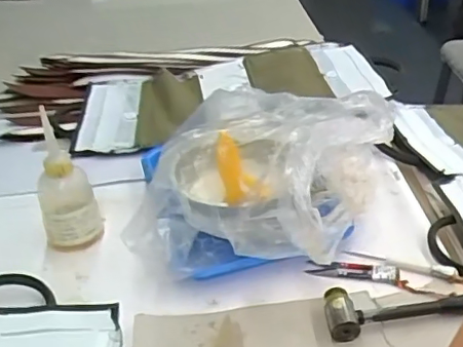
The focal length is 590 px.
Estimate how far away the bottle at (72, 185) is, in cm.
69.7
